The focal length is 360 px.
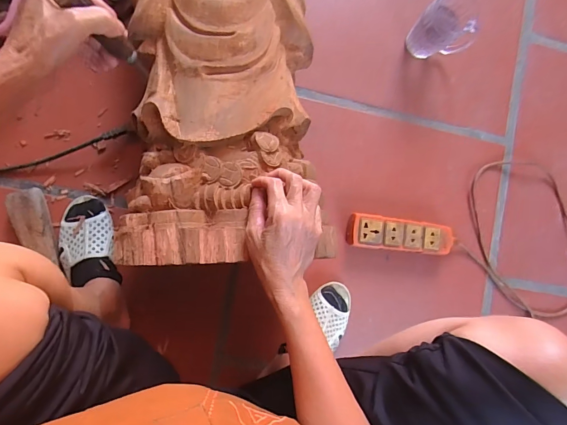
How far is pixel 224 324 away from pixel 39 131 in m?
0.464

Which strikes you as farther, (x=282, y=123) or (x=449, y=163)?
(x=449, y=163)

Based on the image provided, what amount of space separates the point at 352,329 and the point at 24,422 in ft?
1.787

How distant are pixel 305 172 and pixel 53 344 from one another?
1.166ft

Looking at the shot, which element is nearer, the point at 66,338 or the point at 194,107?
the point at 66,338

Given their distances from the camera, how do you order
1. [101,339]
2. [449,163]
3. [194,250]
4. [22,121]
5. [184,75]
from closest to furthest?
[101,339]
[194,250]
[184,75]
[22,121]
[449,163]

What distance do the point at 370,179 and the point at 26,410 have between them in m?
0.640

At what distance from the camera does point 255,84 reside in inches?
19.06

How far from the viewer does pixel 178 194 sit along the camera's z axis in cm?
43.6

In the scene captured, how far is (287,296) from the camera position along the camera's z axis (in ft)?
1.302

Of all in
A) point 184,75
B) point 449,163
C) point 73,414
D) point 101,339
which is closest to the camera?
point 73,414

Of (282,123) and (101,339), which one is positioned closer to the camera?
(101,339)

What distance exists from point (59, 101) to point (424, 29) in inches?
25.69

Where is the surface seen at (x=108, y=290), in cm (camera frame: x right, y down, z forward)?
(-26.6, 11.7, 52.2)

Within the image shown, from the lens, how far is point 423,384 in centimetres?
35.1

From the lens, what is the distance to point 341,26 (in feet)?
2.390

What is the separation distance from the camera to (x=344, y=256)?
0.677 meters

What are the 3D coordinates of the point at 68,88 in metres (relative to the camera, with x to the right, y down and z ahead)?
(-0.370, -0.212, 0.595)

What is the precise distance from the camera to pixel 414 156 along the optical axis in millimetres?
745

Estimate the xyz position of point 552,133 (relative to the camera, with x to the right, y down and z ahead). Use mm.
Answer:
(588, -173, 819)

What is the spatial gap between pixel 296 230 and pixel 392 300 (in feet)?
1.330

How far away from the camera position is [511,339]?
1.155 ft

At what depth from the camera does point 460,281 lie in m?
0.742
